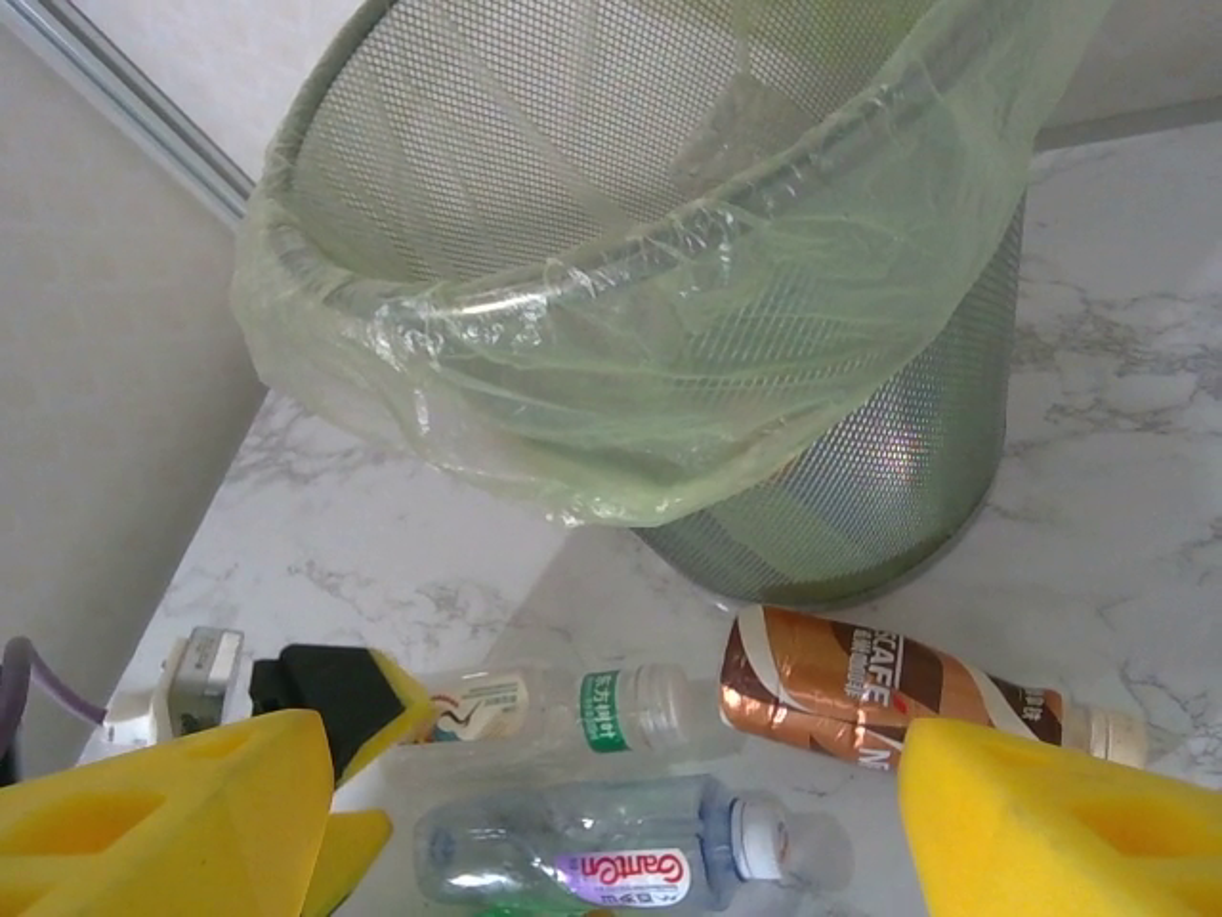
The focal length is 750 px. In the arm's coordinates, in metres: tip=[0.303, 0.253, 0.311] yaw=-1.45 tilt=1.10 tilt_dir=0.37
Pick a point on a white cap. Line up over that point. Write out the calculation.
White cap: pixel (757, 816)
Going straight down, the gripper lands: below the picture
Error right in the picture ≈ -0.055 m
Error up in the picture ≈ 0.038 m
Picture right, in the arm's axes = (cos(yaw), sin(yaw)) = (cos(-1.45), sin(-1.45)) = (0.121, -0.993)
Picture up, in the arm's axes = (-sin(yaw), cos(yaw)) = (0.993, 0.121)
Move = error right × picture right + error up × picture up = -0.055 × (0.121, -0.993) + 0.038 × (0.993, 0.121) = (0.031, 0.059) m
Target = tip + move = (0.303, 0.253) + (0.031, 0.059) = (0.334, 0.312) m
Length of the move = √(0.031² + 0.059²) = 0.067 m
Already lined up (within 0.02 m)? 0.067 ≥ 0.02, so no
